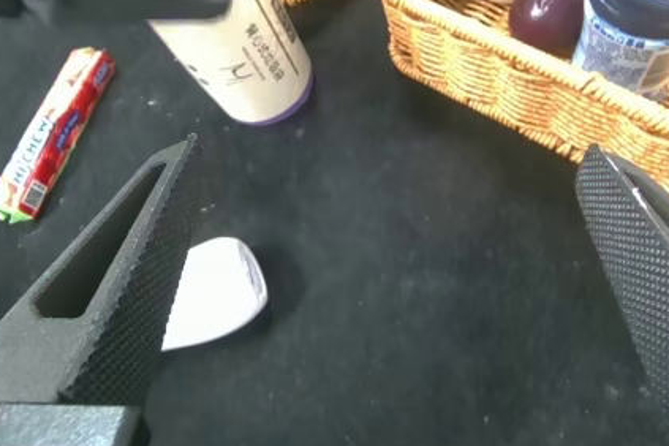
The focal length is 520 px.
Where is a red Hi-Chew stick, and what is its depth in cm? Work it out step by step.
Pixel: (51, 133)
Edges: (4, 221), (98, 50)
Size in pixels = √((98 − 4)² + (221 − 50)²) = 195 px
Actual size ≈ 13.3 cm
Depth = focal length × actual size / size in pixels = 520 × 13.3 / 195 = 35.5 cm
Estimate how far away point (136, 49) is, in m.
0.388
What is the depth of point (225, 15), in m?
0.235
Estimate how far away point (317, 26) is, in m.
0.351
